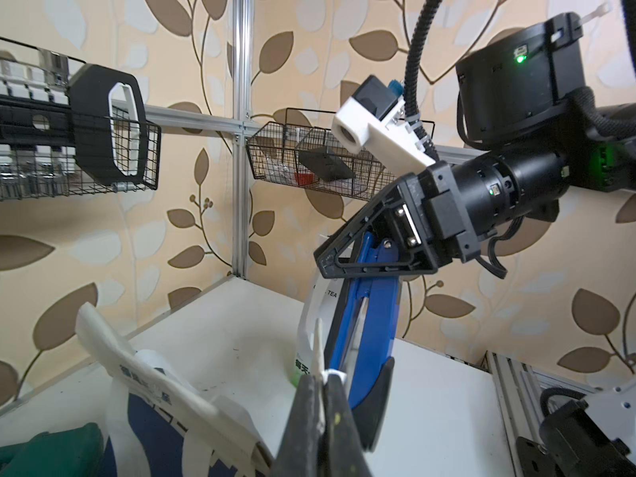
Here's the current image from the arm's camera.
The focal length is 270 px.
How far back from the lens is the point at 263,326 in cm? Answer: 62.2 cm
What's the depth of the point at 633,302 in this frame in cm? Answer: 50.4 cm
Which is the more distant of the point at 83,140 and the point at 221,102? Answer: The point at 221,102
